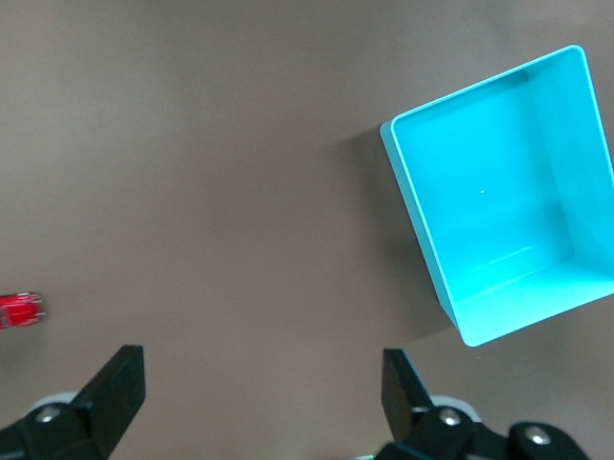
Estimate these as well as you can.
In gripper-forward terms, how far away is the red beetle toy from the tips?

11.9 in.

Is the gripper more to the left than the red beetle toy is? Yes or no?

No.

